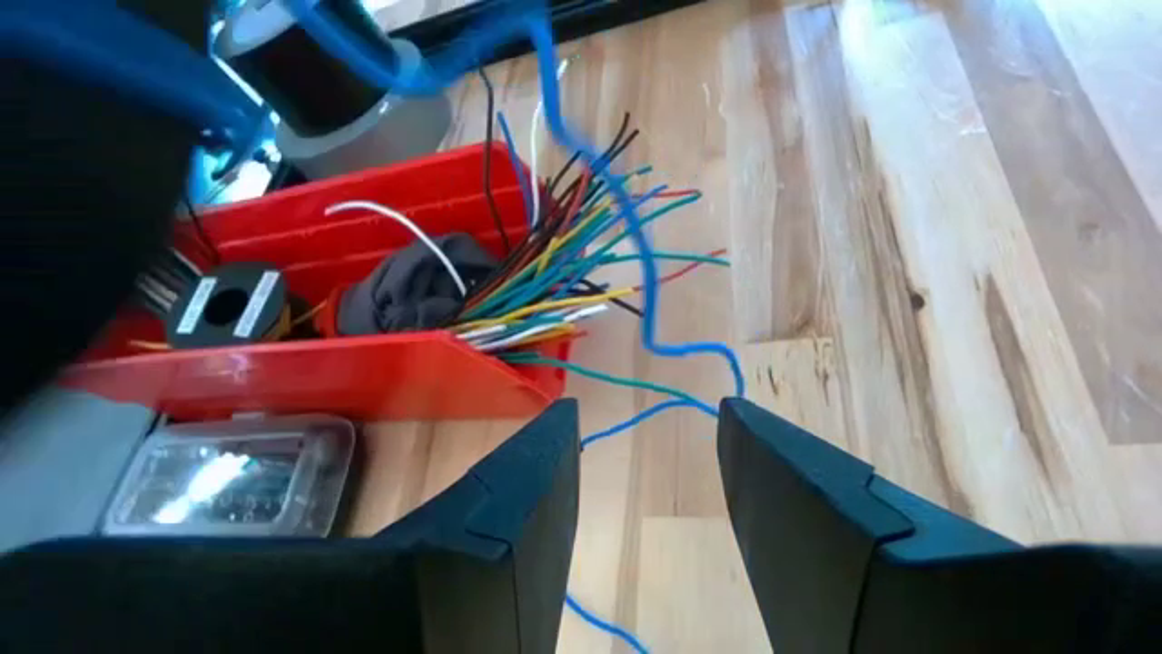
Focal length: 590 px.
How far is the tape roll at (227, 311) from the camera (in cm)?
33.1
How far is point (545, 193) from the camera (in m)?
0.284
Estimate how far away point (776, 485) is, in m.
0.078
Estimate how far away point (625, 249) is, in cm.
34.6
